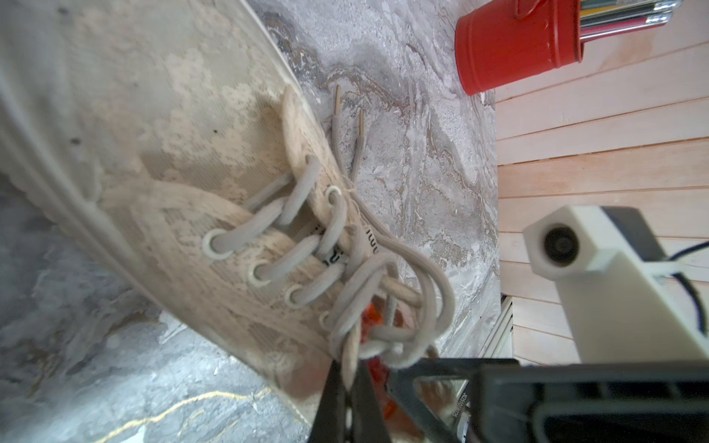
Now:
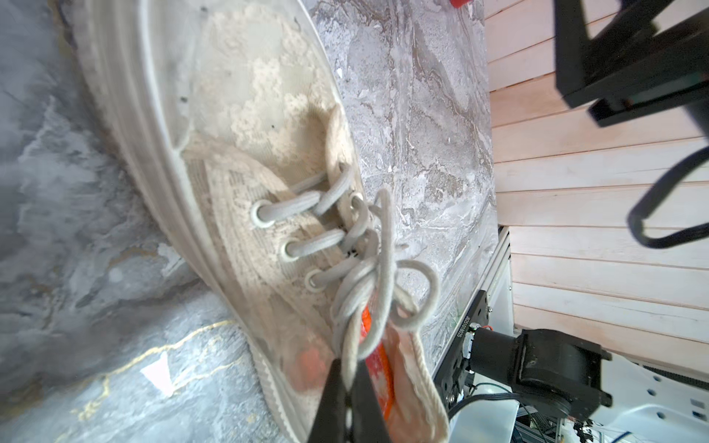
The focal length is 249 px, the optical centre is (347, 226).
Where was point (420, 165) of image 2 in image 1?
[426, 235]
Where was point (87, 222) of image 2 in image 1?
[98, 288]
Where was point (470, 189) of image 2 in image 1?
[474, 259]
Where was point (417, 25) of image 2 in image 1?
[433, 110]
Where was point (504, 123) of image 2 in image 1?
[510, 195]
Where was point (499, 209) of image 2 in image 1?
[502, 279]
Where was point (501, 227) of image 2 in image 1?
[504, 297]
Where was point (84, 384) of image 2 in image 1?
out of view
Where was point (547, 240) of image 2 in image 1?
[551, 318]
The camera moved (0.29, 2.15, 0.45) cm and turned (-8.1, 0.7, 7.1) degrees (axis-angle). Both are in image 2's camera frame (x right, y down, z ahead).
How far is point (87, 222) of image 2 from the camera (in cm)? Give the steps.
Same point in image 1: (98, 288)
Lens distortion: small
Without the rotation = (98, 288) rotated by (8.1, -0.7, -7.1) degrees = (108, 282)
Disparity in y = 282 - 222 = 60 px
Pixels from centre = 282 - 226 = 56 px
Depth = (focal length * move down - pixels from centre * move ahead) / disparity = (249 * 2.15 - 56 * 0.45) / 60 = (535.35 - 25.2) / 60 = 510.15 / 60 = 8.5 cm
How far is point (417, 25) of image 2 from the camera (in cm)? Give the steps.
Same point in image 1: (433, 110)
Lens distortion: small, but non-square pixels can throw off triangulation
Depth: about 25.0 cm
